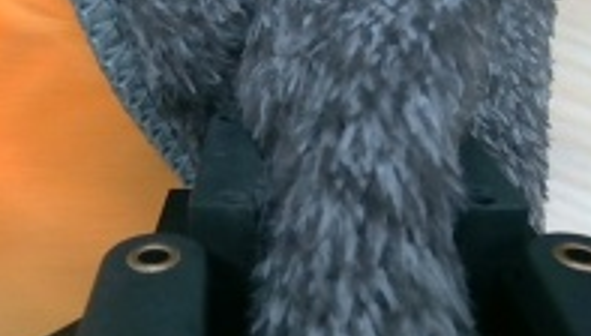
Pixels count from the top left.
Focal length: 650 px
How far off is the surface at (364, 214) from whoever took this picture?
7.3 cm.
Checking: how far is the cloth at pixel (343, 202) from my camera right now?
7.4 cm.
In the actual world, the surface at (427, 70) is how far from the cloth at pixel (343, 202)?
2.0 cm.
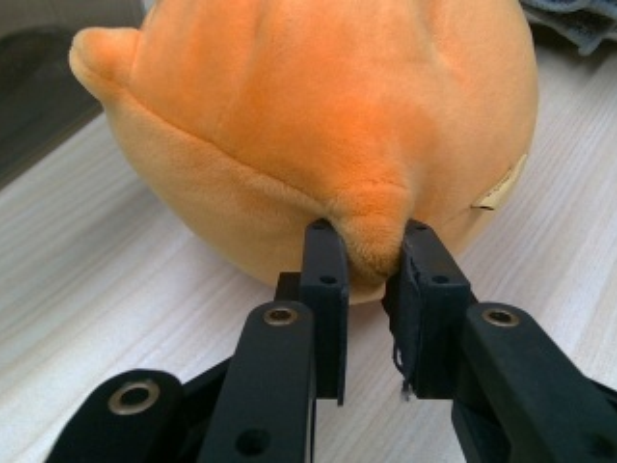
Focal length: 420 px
How far off is the orange soft toy at pixel (326, 124) from whoever took this picture?
9.2 cm.
Checking: how far is the surface at (172, 128) from my camera right now?
10.9 cm.
In the actual world, the surface at (172, 128) is how far from the surface at (80, 330)?
9.4 cm.
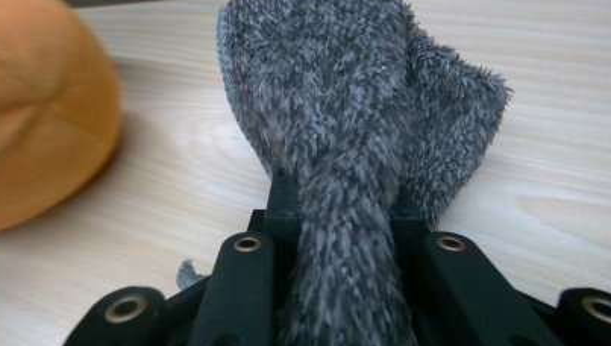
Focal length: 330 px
How far off is the surface at (493, 279) from whoever took this picture?
6.1 cm.
Checking: how far is the grey fuzzy cloth at pixel (361, 85) from my camera right now?
9.3 cm.
In the actual world, the surface at (522, 14) is how far from the grey fuzzy cloth at pixel (361, 85)?
17.9 cm.
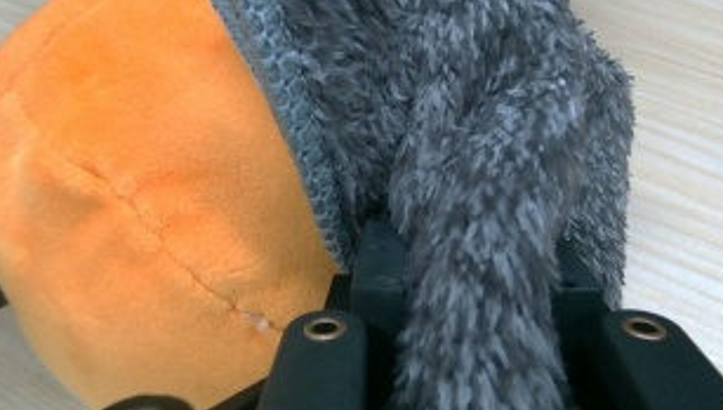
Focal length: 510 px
How far off is the orange plush at pixel (123, 215) from whoever took this picture?
11.4 cm.
Checking: how far is the grey cloth at pixel (465, 154) from my camera right now?
8.5 cm.
In the actual world, the surface at (24, 201) is how far from the orange plush at pixel (123, 215)?
2.3 cm.
